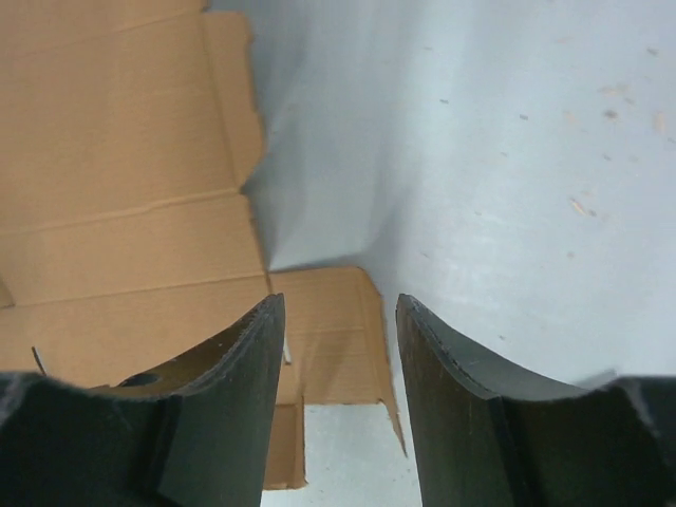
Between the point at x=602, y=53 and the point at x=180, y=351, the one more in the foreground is the point at x=602, y=53.
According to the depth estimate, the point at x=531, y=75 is 19.8 cm from the camera.
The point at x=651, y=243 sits 20.9 cm from the camera.
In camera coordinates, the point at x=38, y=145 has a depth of 24.0 cm.
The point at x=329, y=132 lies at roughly 21.5 cm from the camera.
